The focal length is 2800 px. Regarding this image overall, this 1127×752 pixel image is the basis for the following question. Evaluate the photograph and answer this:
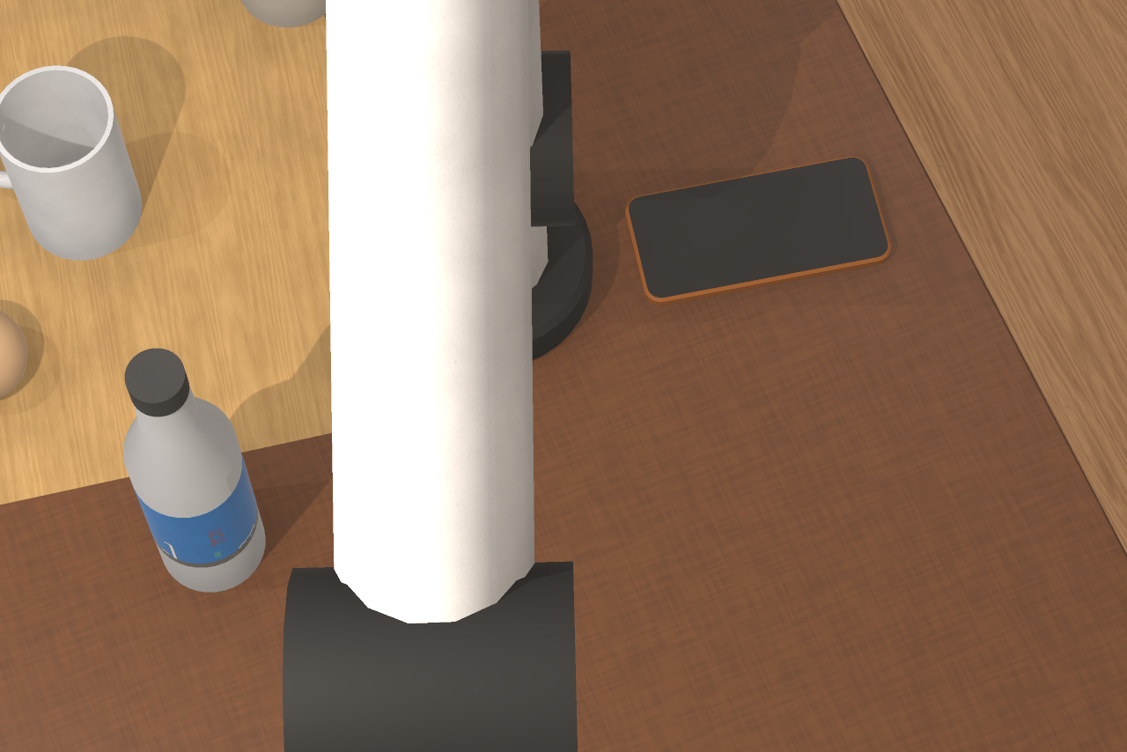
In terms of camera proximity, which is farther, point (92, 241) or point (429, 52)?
point (92, 241)

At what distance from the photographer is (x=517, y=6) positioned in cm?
99.1

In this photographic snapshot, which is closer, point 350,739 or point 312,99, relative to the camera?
point 350,739

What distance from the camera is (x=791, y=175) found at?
168.2 cm

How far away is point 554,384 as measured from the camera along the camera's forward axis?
163.6cm

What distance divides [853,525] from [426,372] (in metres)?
0.661

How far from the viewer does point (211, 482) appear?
1458mm

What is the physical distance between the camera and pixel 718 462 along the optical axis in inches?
63.55

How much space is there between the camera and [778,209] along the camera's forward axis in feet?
5.486

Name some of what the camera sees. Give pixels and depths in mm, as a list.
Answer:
- bottle (190, 477): 1448 mm

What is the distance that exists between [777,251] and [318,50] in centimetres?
31.3

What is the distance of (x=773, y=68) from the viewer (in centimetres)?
172.2

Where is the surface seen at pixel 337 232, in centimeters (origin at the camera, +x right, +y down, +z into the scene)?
(-8.0, -5.1, 99.4)

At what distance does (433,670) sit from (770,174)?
0.762 metres

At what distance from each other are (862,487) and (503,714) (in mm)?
665

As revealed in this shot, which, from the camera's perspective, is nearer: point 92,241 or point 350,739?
point 350,739

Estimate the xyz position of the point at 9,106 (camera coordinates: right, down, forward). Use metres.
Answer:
(-0.317, -0.154, 1.604)

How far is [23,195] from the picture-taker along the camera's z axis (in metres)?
1.614
